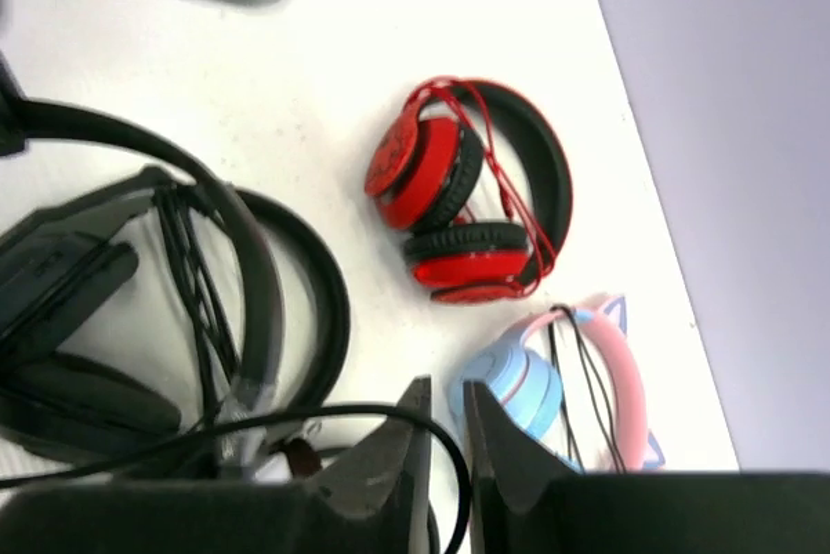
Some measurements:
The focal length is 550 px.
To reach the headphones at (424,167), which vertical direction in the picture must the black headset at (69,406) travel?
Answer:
Up.
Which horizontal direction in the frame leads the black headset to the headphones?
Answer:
Right.
